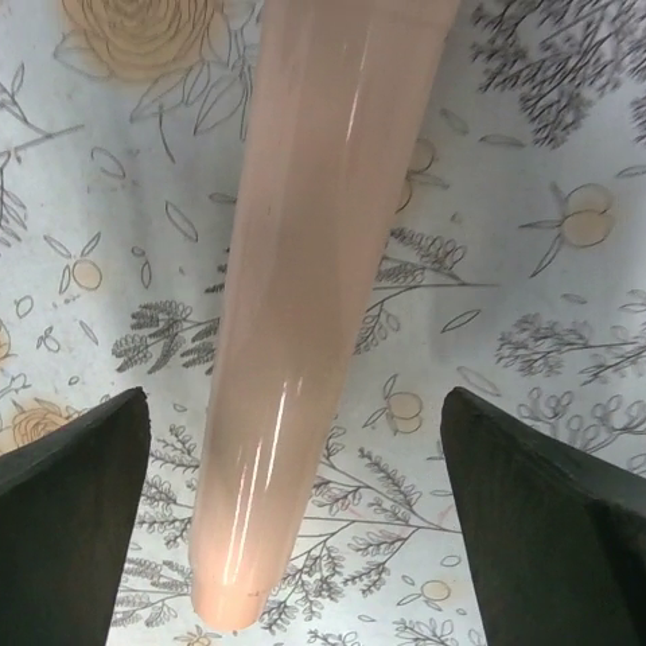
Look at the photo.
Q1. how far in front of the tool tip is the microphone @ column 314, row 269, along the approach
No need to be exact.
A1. About 0.01 meters

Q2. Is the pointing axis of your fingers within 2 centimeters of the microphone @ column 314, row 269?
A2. No

